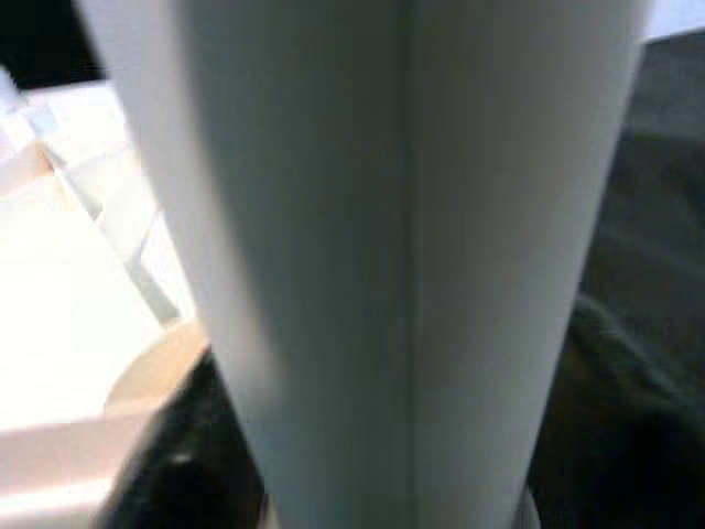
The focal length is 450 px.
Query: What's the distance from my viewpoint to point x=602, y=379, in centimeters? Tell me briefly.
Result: Somewhere near 6.2 cm.
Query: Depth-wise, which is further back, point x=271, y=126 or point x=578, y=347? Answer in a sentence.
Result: It would be point x=578, y=347.
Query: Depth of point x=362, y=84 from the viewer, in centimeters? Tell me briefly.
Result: About 3.9 cm.
